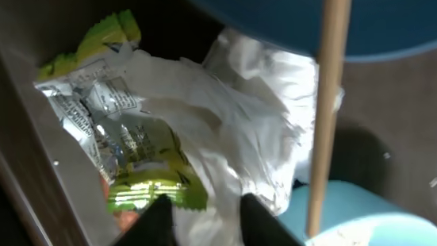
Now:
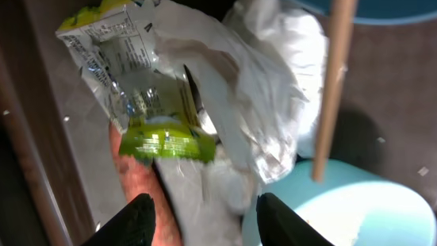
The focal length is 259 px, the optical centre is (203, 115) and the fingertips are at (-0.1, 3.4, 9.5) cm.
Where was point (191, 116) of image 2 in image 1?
[182, 154]
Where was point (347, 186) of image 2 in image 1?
[352, 222]
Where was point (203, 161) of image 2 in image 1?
[196, 208]
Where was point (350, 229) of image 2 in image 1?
[359, 243]
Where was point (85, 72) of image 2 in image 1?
[66, 122]
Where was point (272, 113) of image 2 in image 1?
[261, 161]
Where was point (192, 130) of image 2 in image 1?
[181, 174]
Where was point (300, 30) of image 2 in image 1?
[291, 61]
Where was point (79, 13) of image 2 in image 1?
[56, 61]
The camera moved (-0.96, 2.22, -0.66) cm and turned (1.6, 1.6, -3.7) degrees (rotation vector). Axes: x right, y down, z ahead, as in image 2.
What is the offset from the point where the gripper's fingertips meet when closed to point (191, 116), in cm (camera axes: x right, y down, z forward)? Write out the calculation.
Same point in image 1: (182, 154)
Lens distortion: small
Corrected for the turn = (182, 154) rotated by (-1.6, -1.6, 3.7) degrees = (172, 160)
Disparity in y = 160 − 116 = 44 px
Pixels from centre = 160 − 115 = 45 px
Depth = (focal length × move down − pixels from centre × move ahead) ÷ disparity = (259 × 2.22 − 45 × (-0.66)) ÷ 44 = (574.98 − (-29.7)) ÷ 44 = 604.68 ÷ 44 = 13.7 cm
Right of the camera = (x − centre x) × depth ÷ focal length = (191 − 203) × 13.7 ÷ 259 = -0.6 cm
Down from the camera = (y − centre y) × depth ÷ focal length = (116 − 115) × 13.7 ÷ 259 = 0.1 cm
From the fingertips = (right, down, depth) − fingertips = (-0.6, 0.1, 13.7) − (-0.1, 3.4, 9.5) = (-0.5, -3.3, 4.2) cm
Between the fingers? no
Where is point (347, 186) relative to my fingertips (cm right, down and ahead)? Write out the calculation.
Same point in image 1: (352, 222)
Lens distortion: small
Corrected for the turn = (352, 222) rotated by (-1.6, -1.6, 3.7) degrees = (337, 238)
Disparity in y = 238 − 186 = 52 px
Pixels from centre = 238 − 115 = 123 px
Depth = (focal length × move down − pixels from centre × move ahead) ÷ disparity = (259 × 2.22 − 123 × (-0.66)) ÷ 52 = (574.98 − (-81.18)) ÷ 52 = 656.16 ÷ 52 = 12.6 cm
Right of the camera = (x − centre x) × depth ÷ focal length = (347 − 203) × 12.6 ÷ 259 = 7.0 cm
Down from the camera = (y − centre y) × depth ÷ focal length = (186 − 115) × 12.6 ÷ 259 = 3.5 cm
From the fingertips = (right, down, depth) − fingertips = (7.0, 3.5, 12.6) − (-0.1, 3.4, 9.5) = (7.1, 0.1, 3.1) cm
Between the fingers? no
